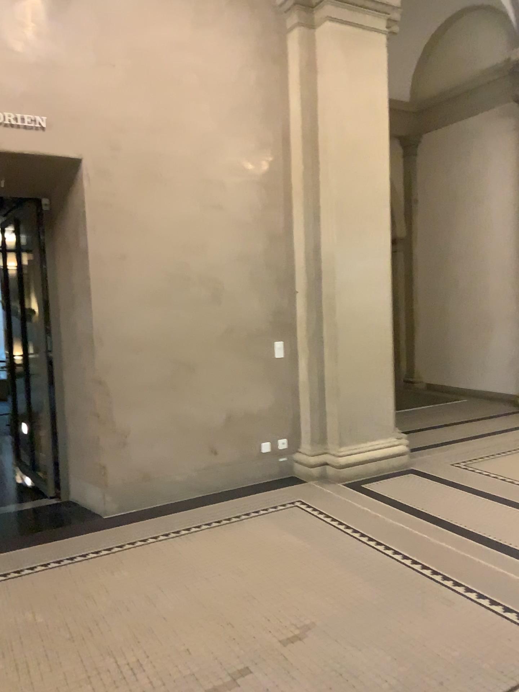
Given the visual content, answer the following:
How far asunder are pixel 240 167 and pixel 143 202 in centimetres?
92

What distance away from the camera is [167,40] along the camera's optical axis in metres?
4.50

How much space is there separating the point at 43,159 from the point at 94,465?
7.64 ft

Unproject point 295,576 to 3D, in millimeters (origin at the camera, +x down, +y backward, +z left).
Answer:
(1355, -3277, -207)

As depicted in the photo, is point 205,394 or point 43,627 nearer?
point 43,627

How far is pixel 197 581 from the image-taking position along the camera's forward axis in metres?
3.26

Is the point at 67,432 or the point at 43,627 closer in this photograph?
the point at 43,627

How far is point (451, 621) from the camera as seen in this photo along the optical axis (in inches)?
109

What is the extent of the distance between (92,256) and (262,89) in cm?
205

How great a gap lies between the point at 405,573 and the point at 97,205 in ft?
10.7

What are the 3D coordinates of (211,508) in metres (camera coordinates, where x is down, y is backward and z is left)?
(1.31, -4.43, 0.37)

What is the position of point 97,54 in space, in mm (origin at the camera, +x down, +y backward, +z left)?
(-2107, -4254, 1193)

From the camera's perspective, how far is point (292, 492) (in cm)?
472

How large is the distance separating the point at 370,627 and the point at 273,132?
12.7ft

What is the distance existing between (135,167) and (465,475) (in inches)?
147

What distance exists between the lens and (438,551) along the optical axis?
3.54 m

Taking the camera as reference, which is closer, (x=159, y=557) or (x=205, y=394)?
(x=159, y=557)

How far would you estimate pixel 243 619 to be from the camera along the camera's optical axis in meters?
2.86

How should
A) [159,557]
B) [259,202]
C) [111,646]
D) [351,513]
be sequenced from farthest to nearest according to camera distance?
[259,202], [351,513], [159,557], [111,646]

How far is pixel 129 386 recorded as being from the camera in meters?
4.48

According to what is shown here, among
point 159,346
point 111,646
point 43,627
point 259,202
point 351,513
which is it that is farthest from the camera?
point 259,202

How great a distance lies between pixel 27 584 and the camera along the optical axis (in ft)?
10.8

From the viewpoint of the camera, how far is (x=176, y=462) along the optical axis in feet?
15.4
